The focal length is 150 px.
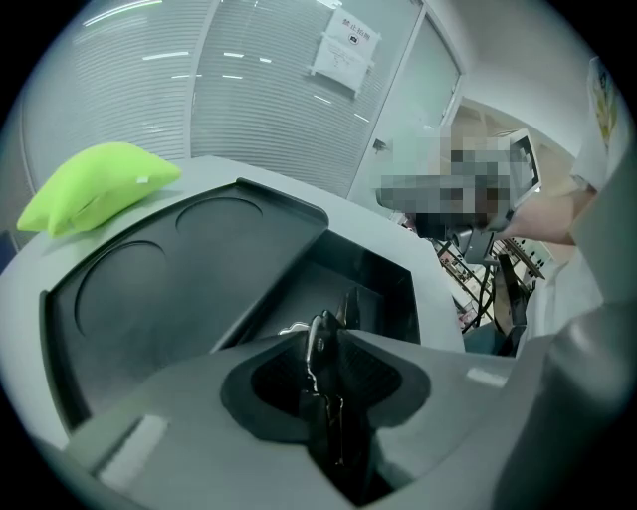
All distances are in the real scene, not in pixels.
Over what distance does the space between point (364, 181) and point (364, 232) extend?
103.4cm

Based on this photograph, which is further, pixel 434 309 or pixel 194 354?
pixel 434 309

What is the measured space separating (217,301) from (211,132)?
32.92 inches

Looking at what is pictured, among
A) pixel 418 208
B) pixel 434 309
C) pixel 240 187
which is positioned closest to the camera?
pixel 418 208

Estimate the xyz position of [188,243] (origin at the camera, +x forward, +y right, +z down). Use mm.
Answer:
(91, -98, -10)

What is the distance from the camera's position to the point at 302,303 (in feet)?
0.53

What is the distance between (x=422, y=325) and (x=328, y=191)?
106.5 cm

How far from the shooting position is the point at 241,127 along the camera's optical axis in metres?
0.53

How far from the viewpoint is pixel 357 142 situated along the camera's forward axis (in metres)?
0.87

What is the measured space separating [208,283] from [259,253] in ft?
0.13

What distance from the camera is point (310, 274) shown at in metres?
0.19

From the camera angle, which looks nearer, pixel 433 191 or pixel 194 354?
pixel 194 354

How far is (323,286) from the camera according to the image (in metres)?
0.18

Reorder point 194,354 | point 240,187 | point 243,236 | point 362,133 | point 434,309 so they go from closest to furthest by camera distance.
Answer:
point 194,354, point 243,236, point 240,187, point 434,309, point 362,133

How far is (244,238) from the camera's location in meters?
0.11

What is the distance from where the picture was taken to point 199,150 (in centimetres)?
50.0

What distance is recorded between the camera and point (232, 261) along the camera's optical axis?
0.303ft

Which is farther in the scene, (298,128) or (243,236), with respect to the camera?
(298,128)

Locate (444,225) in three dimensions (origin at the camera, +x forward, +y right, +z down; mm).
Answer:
(167, 167, -42)

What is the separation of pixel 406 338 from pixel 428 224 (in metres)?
0.14

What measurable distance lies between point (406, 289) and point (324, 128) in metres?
0.96

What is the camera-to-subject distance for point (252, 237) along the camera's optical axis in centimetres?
11.5

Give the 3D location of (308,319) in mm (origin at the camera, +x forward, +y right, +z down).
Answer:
(150, -13, 65)
